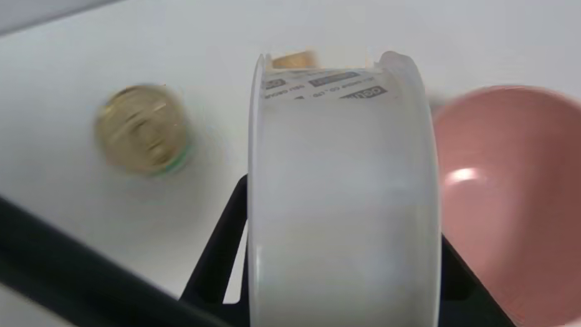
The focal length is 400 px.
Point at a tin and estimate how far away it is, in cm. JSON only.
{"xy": [144, 128], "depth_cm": 29.5}
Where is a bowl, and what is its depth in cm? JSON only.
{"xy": [541, 209], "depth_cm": 29.1}
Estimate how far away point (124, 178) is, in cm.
32.7
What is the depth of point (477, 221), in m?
0.306
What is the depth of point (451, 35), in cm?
33.3
